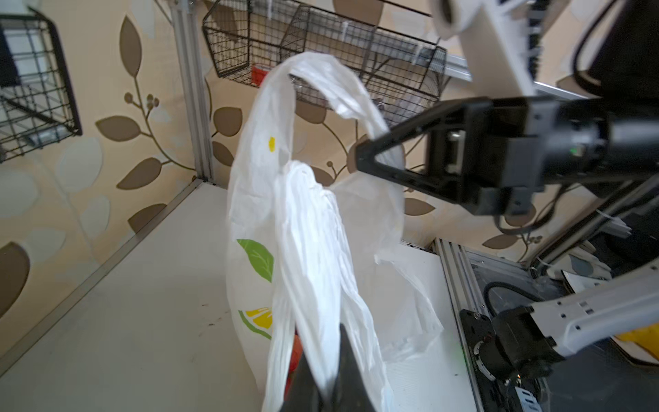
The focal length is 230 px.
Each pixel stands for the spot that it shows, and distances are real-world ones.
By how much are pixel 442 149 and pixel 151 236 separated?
0.576m

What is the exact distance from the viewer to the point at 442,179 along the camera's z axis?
165 millimetres

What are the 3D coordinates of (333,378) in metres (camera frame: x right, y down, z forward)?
(0.001, 0.045, 0.065)

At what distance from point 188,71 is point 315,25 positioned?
11.90 inches

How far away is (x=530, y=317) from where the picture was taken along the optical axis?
0.369 m

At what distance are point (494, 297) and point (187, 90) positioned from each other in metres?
0.887

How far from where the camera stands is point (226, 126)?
61.1cm

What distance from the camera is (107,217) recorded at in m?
0.430

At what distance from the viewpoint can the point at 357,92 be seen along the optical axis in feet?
0.521

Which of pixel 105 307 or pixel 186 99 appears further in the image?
pixel 186 99

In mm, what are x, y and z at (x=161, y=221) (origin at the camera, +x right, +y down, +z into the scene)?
(-394, 33, 536)

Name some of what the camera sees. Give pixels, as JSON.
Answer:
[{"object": "fake fruits", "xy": [295, 351]}]

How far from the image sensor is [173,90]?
0.506 metres

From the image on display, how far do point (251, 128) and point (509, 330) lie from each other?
48.3 centimetres

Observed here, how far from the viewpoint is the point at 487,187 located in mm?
140

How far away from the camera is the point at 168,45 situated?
0.464 metres

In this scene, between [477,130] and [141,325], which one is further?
[141,325]

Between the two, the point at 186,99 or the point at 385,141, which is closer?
the point at 385,141
